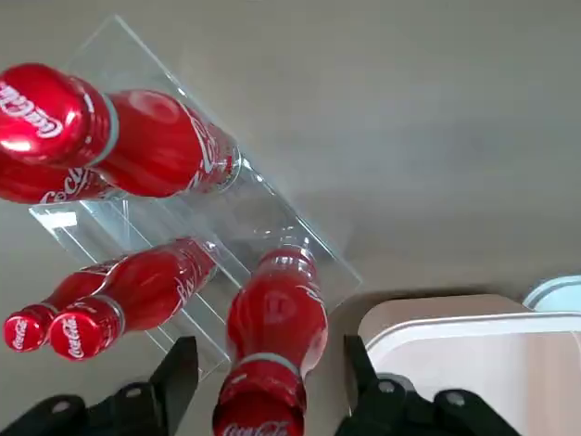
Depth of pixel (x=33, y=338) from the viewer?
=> Roughly 9.2 inches from the viewpoint.
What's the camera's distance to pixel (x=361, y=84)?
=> The camera is 15.9 inches from pixel (x=361, y=84).
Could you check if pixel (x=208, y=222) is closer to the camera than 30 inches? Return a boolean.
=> true
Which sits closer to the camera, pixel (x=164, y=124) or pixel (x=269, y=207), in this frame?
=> I'd say pixel (x=164, y=124).
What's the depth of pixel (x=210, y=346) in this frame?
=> Depth: 17.6 inches.
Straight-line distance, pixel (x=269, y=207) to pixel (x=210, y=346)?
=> About 7.5 inches apart.
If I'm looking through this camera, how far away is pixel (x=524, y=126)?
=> It's about 15.7 inches away.
